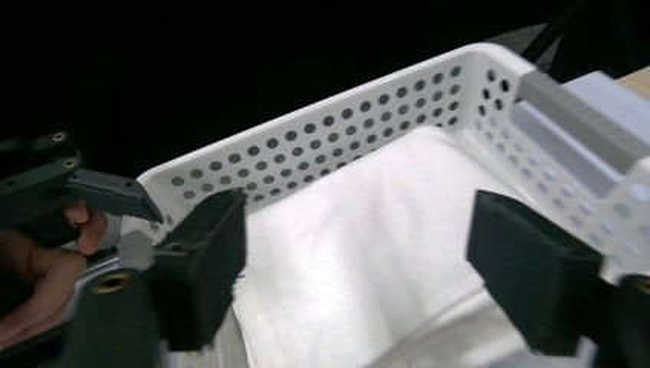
Depth to pixel [544, 42], please. (Unit: centimetres) Reply in plain English.
=> Maybe 106.4 centimetres.
what depth is pixel [313, 284] at
(Unit: centimetres) Reply in plain English.
=> The camera is 20.5 centimetres from pixel [313, 284].
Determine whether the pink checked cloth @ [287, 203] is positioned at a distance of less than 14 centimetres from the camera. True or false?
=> The camera can't see the pink checked cloth from here.
